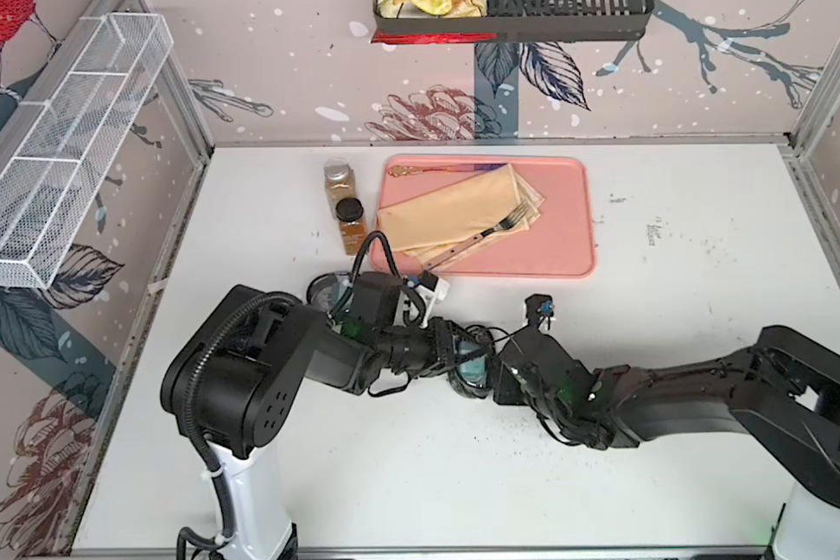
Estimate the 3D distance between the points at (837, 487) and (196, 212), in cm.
104.9
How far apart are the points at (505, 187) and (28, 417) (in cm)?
76.9
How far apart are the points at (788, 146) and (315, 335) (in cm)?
106.2
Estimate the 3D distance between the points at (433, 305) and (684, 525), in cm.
43.5
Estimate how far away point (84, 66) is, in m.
0.860
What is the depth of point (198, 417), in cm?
51.1
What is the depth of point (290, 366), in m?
0.524
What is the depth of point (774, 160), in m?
1.214
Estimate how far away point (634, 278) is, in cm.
103.9
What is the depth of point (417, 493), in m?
0.838
